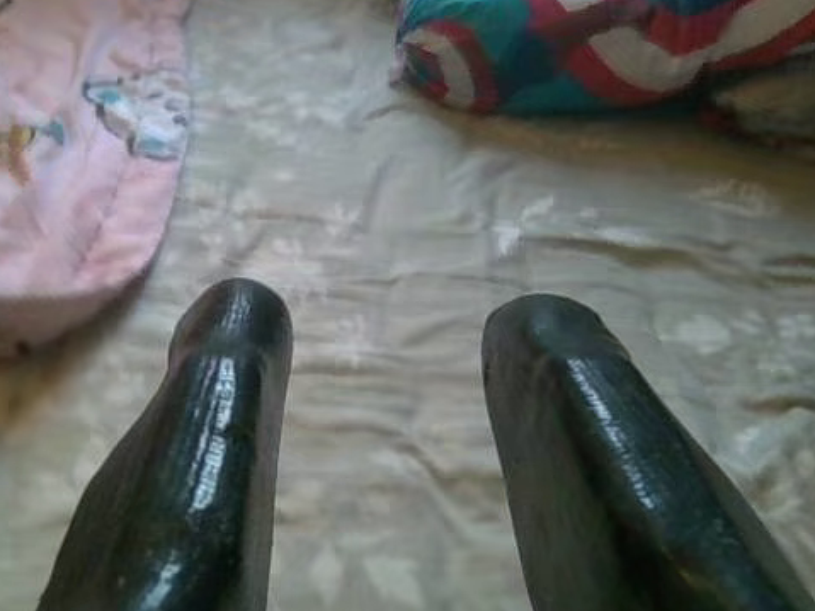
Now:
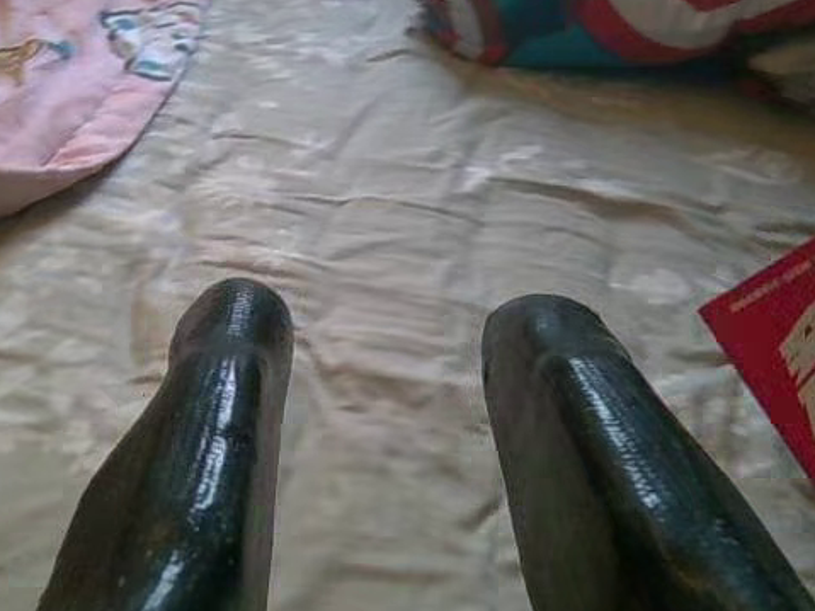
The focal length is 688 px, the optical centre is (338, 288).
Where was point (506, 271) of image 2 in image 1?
hidden
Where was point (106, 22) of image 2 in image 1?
[89, 96]
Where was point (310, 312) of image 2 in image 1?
[403, 411]
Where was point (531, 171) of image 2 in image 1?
[553, 225]
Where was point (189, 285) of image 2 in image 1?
hidden
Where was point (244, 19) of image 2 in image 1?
[225, 81]
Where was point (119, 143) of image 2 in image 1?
[152, 240]
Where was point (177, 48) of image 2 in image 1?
[176, 121]
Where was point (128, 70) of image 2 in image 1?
[132, 152]
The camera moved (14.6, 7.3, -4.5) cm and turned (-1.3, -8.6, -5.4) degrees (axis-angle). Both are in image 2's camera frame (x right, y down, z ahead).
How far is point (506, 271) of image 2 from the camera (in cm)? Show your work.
Same point in image 1: hidden, so can't triangulate
Depth ≈ 65.1 cm
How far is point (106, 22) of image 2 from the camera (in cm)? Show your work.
Same point in image 1: (89, 96)
Lens distortion: small
Corrected for the turn = (89, 96) rotated by (1.3, 8.6, 5.4) degrees = (218, 70)
Shift in x = 218 - 106 = 112 px
Pixels from centre = 218 - 338 = -120 px
Depth = (focal length × move right - pixels from centre × move ahead) / shift = (688 × 14.6 - (-120) × (-4.5)) / 112 = (10044.8 - 540) / 112 = 9504.8 / 112 = 84.9 cm
